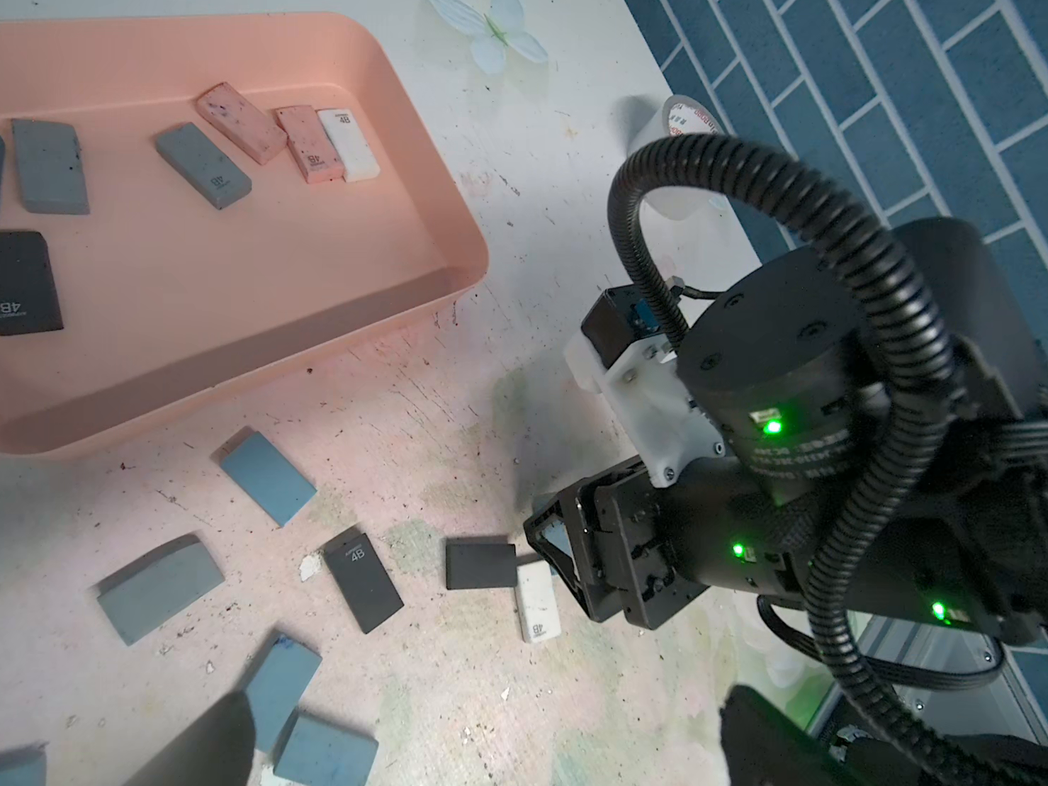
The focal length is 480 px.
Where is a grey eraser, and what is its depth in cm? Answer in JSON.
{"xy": [52, 177], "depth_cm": 24.2}
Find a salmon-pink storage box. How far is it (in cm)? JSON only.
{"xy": [198, 295], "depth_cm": 26.4}
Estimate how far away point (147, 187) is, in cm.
26.6
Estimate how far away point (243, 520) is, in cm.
24.9
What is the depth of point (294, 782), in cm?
23.2
